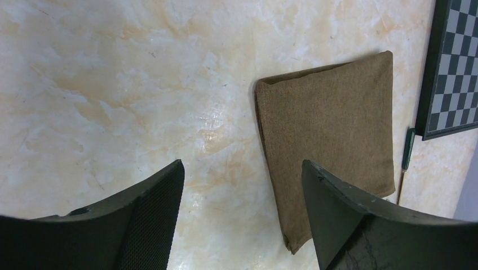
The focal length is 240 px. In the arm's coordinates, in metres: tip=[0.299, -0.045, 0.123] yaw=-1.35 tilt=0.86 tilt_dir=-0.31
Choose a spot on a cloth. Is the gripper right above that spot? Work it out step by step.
Cloth: at (324, 105)
Where the gripper would land: (187, 139)
Offset right in the picture ≈ 0.190 m
Offset up in the picture ≈ 0.031 m
Picture right, in the arm's axes = (cos(yaw), sin(yaw)) = (cos(-1.35), sin(-1.35)) = (0.219, -0.976)
Picture up, in the arm's axes = (-sin(yaw), cos(yaw)) = (0.976, 0.219)
Move = offset right × picture right + offset up × picture up = 0.190 × (0.219, -0.976) + 0.031 × (0.976, 0.219) = (0.072, -0.179) m
Goal = tip + move = (0.299, -0.045) + (0.072, -0.179) = (0.371, -0.224) m
Length of the move = √(0.072² + (-0.179)²) = 0.193 m
Lined up (within 0.02 m)? 0.193 ≥ 0.02, so no
